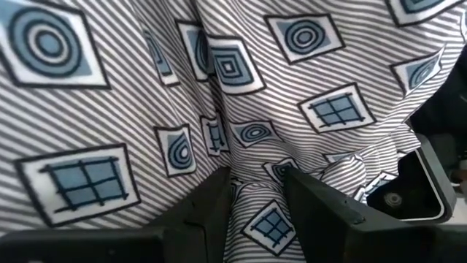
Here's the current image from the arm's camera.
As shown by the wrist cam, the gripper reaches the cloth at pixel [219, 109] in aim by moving up.
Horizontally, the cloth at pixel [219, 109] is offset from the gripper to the left.
